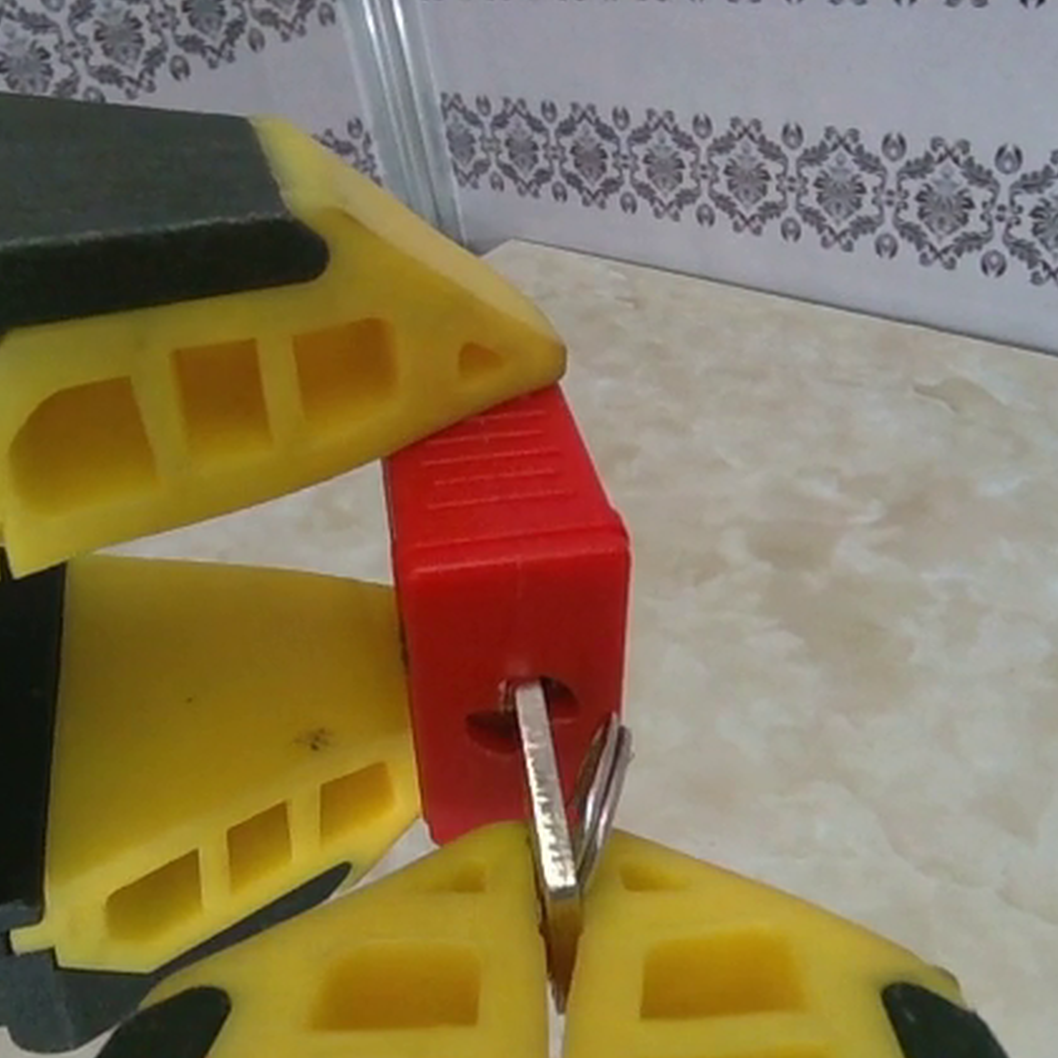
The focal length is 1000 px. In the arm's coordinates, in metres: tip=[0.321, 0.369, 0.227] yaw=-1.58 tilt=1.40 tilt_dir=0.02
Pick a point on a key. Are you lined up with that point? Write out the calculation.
Key: pixel (540, 787)
Where the gripper would land, going straight down: (541, 881)
Gap right in the image ≈ 0.002 m
Gap up in the image ≈ 0.000 m
Image right, in the arm's axes = (cos(yaw), sin(yaw)) = (cos(-1.58), sin(-1.58)) = (-0.009, -1.000)
Image up, in the arm's axes = (-sin(yaw), cos(yaw)) = (1.000, -0.009)
Move = gap right * image right + gap up * image up = 0.002 * (-0.009, -1.000) + 0.000 * (1.000, -0.009) = (0.000, -0.002) m
Target = tip + move = (0.321, 0.369) + (0.000, -0.002) = (0.321, 0.367) m
Distance to move = sqrt(0.000^2 + (-0.002)^2) = 0.002 m
Lined up (within 0.02 m)? 0.002 < 0.02, so yes
